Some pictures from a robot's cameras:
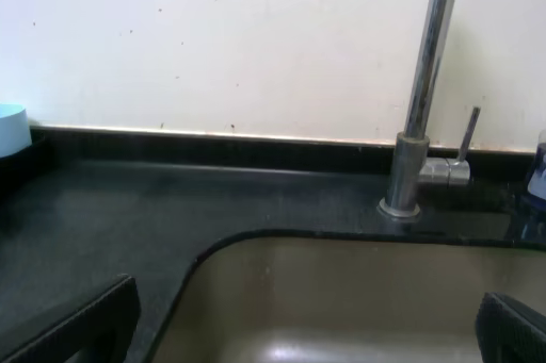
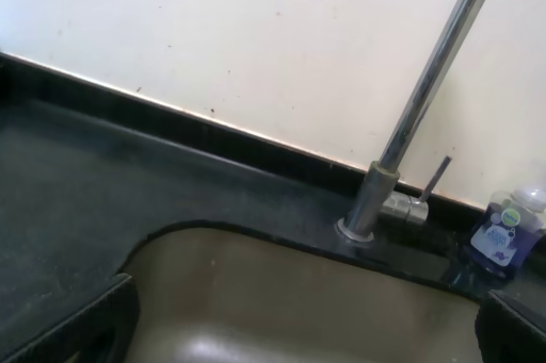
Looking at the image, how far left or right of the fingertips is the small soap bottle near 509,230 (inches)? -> 9.0 inches to the right
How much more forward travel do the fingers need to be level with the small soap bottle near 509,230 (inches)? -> 10.5 inches
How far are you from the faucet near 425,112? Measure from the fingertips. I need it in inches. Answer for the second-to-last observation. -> 11.3 inches
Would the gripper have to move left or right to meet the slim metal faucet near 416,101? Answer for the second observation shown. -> Right
